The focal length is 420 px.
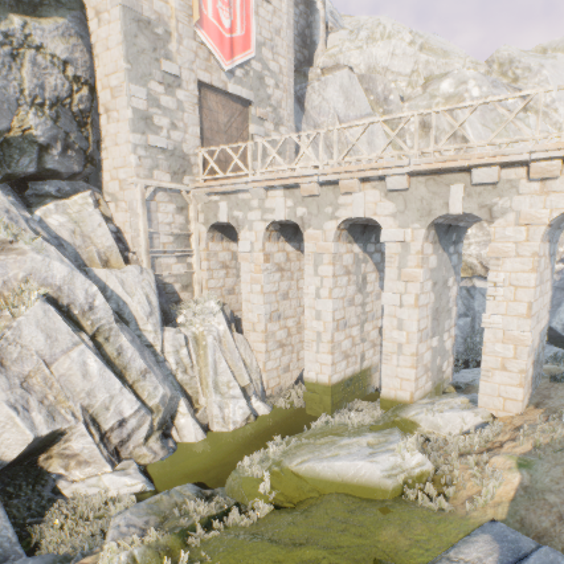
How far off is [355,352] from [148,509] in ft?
29.0

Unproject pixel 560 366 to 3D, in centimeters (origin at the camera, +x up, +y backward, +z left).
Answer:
(-322, -1489, -1063)

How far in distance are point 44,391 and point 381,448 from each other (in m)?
8.37

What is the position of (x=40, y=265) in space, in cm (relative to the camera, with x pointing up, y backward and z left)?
(32, -1211, 634)

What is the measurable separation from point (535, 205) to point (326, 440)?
7.63m

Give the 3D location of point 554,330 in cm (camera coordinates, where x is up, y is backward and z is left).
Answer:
(-243, -1960, -1349)

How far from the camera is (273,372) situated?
1644 cm

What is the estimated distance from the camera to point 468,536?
6.33 metres

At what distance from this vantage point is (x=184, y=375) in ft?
47.9

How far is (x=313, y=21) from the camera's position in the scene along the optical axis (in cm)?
2805

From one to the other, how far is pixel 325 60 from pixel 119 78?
53.5 feet

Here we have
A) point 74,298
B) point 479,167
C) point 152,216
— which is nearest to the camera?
point 479,167

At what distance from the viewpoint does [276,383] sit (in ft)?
54.4

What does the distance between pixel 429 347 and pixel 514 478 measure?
576 centimetres

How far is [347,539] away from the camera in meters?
6.78

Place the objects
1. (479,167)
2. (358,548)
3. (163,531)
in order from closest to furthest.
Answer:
1. (358,548)
2. (163,531)
3. (479,167)

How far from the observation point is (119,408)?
11780mm

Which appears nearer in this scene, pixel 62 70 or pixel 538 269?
pixel 538 269

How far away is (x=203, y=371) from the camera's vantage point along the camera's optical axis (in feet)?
49.4

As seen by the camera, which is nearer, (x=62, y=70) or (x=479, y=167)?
(x=479, y=167)

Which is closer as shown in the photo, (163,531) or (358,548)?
(358,548)

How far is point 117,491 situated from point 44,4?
50.3ft

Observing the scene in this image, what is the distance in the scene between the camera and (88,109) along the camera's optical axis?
16309 mm
